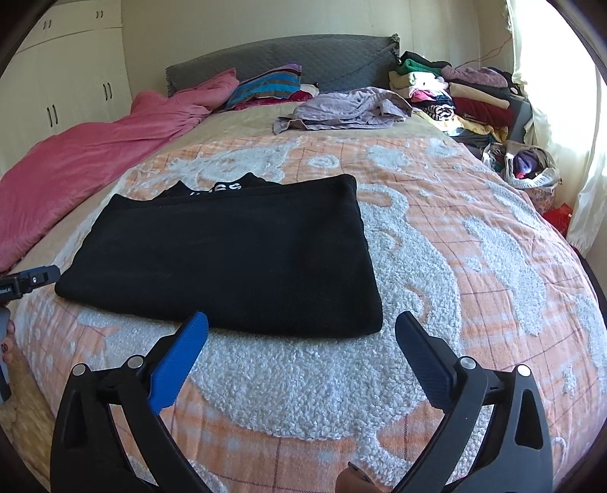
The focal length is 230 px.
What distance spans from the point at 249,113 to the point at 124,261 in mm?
1252

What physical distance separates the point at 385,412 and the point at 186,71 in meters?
2.57

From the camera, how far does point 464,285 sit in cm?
17.4

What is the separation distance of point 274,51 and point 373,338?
2.18 m

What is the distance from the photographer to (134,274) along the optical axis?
20.1cm

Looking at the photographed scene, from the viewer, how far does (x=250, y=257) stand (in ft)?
0.70

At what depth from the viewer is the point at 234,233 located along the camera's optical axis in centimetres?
24.0

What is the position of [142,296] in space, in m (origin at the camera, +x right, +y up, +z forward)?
(-0.156, -0.046, 0.185)

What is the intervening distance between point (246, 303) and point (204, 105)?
166.9cm

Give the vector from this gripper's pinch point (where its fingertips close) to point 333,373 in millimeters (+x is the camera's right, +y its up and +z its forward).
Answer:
(20, -47, 11)

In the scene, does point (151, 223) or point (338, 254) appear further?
point (151, 223)

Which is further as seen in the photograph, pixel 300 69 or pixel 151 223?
pixel 300 69

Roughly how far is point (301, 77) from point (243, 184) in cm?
177.0

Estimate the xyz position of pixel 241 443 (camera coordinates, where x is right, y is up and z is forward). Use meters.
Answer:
(-0.039, -0.125, 0.108)

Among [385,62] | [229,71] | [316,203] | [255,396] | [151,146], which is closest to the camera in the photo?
[255,396]

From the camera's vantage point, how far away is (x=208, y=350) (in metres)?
0.16

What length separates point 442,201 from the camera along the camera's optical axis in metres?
0.29

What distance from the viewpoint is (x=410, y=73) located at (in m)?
1.12

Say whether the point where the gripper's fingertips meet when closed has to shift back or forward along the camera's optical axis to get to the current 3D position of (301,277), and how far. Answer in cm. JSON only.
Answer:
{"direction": "forward", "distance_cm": 6.4}

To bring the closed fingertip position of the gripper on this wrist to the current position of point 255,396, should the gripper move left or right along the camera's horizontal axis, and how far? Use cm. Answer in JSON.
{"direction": "left", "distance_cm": 3.2}

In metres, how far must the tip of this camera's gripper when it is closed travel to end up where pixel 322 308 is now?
0.04

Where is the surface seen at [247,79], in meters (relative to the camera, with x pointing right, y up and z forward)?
(-0.448, 1.390, 1.505)

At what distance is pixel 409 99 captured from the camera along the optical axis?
1.22 metres

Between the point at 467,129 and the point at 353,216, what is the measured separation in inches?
60.28

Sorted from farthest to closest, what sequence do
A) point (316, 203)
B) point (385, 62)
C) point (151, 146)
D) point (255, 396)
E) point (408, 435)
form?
point (385, 62), point (151, 146), point (316, 203), point (255, 396), point (408, 435)

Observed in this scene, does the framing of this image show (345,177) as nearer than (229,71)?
Yes

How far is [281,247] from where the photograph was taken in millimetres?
220
